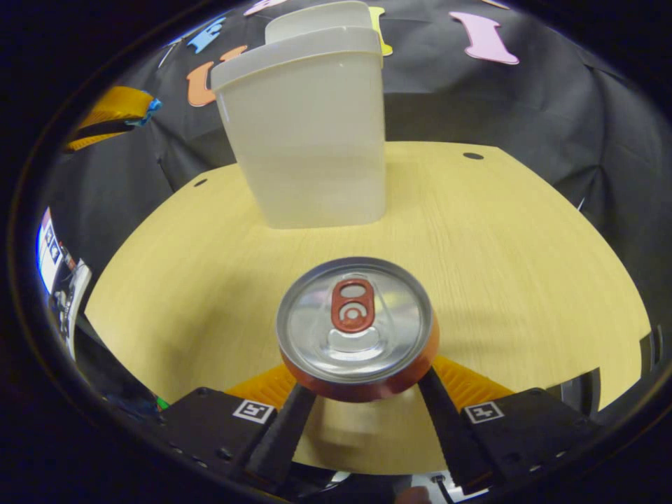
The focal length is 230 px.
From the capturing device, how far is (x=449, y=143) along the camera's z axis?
0.54 m

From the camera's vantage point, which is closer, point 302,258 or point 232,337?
point 232,337

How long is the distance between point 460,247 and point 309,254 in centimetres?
17.8

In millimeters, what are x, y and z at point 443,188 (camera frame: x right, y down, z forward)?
(175, -123, 329)

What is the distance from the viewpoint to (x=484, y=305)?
0.17 meters

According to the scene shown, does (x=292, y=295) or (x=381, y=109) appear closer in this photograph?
(x=292, y=295)

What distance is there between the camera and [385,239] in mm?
261

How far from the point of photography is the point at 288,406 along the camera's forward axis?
0.07 metres

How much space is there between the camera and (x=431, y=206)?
29.4cm

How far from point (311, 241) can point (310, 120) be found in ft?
0.55

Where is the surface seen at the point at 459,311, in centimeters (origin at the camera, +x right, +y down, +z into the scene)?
(10.8, 6.0, 17.0)

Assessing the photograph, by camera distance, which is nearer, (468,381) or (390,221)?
(468,381)

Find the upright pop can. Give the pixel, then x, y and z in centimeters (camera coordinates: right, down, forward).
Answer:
[356, 329], at (0.8, 3.8, 9.1)

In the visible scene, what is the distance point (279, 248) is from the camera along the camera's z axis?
0.936 ft

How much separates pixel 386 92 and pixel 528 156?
1.632 feet

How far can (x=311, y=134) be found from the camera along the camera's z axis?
0.682 ft

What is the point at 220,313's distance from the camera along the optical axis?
0.723 feet

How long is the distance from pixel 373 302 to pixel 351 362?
32 millimetres
